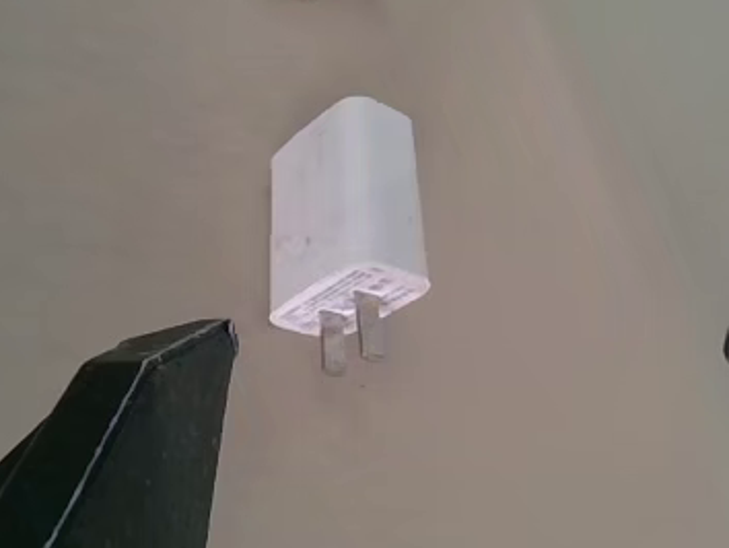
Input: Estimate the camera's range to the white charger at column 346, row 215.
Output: Approx. 18.5 centimetres.
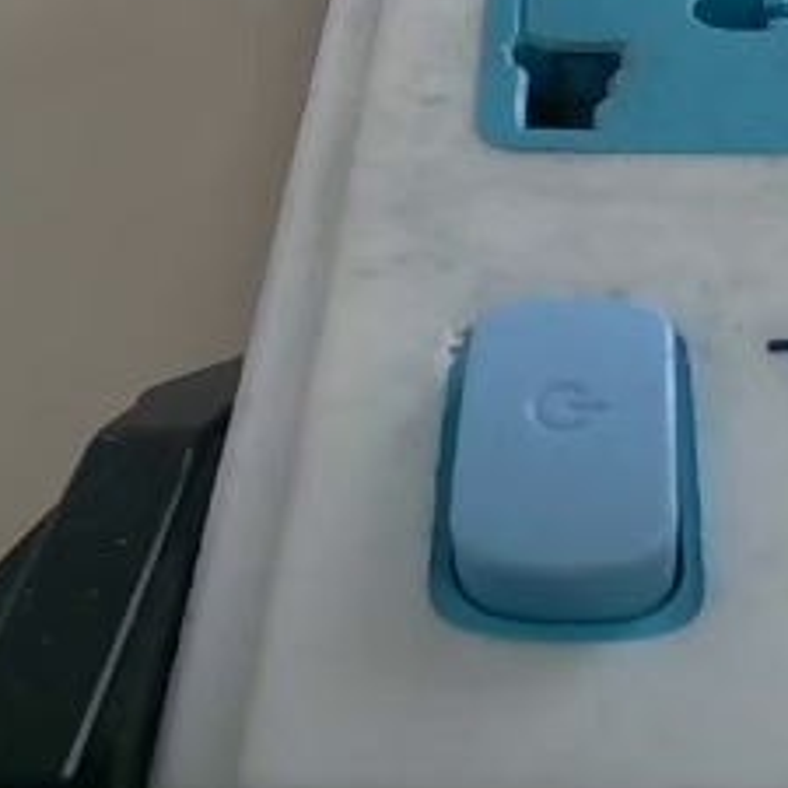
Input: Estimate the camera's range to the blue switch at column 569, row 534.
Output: Approx. 6.3 centimetres.
